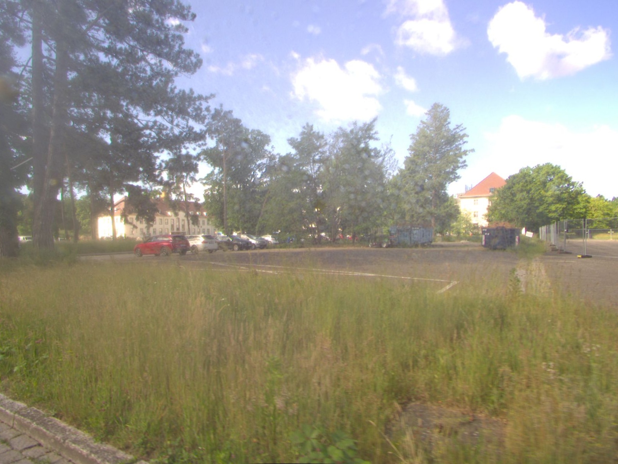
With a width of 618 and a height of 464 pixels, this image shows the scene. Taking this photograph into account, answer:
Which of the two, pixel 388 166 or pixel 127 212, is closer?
pixel 388 166

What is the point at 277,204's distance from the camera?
116 ft

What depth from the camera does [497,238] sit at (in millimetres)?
28574

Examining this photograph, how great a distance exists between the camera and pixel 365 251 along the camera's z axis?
2546 cm

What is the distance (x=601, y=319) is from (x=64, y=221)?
75.7m

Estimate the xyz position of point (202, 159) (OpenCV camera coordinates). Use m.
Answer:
(-4.89, -3.17, 17.23)

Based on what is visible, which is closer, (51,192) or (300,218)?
(51,192)

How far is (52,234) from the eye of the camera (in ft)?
50.4

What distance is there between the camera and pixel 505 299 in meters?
5.09

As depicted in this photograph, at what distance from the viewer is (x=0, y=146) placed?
49.2 feet

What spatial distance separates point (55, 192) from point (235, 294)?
1481 centimetres

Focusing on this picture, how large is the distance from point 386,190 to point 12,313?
29.6 m

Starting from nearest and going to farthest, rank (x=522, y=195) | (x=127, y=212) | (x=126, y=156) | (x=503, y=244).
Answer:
(x=126, y=156) < (x=503, y=244) < (x=127, y=212) < (x=522, y=195)

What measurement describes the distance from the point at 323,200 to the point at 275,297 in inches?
1064

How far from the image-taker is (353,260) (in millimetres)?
17604

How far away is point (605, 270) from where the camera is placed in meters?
14.7

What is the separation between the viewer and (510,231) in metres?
28.2

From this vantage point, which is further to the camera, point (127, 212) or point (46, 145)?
point (127, 212)

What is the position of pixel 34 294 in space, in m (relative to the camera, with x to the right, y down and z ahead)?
(-4.00, 0.87, 5.29)

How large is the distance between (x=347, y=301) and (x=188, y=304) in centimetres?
279

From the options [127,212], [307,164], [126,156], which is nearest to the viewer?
[126,156]

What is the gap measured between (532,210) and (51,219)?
74.5 m

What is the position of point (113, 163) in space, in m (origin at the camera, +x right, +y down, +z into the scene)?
(-11.28, -3.77, 21.34)
